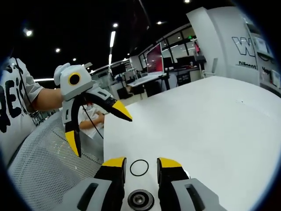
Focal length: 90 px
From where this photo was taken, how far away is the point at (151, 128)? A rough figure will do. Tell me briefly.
Measured from the camera, the point at (151, 128) is 30 cm away.
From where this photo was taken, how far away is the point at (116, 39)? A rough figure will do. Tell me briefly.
Measured from the camera, the point at (116, 39) is 252 cm away.
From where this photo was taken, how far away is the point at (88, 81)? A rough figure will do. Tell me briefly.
Measured from the camera, the point at (88, 81) is 17 cm away.
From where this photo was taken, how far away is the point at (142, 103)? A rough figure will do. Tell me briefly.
Measured from the camera, the point at (142, 103) is 53 cm away.
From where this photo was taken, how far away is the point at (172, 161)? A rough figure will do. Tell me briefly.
Measured from the camera, the point at (172, 161) is 8 cm away.
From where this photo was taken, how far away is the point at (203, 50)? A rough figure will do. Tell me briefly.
Measured from the camera, the point at (203, 50) is 150 cm away.
